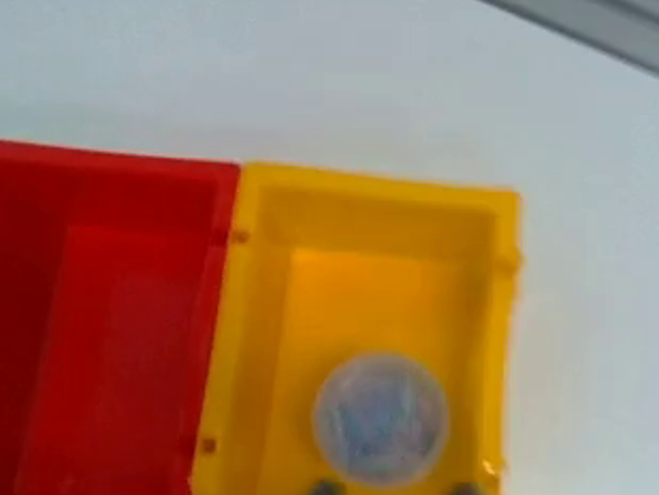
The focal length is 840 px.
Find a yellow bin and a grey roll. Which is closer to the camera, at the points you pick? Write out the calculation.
Yellow bin: pixel (374, 278), depth ≈ 41.9 cm
Grey roll: pixel (382, 414), depth ≈ 36.5 cm
Depths: 36.5 < 41.9
Closer to the camera: grey roll
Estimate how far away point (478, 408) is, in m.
0.338
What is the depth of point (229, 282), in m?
0.344
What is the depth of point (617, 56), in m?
0.446
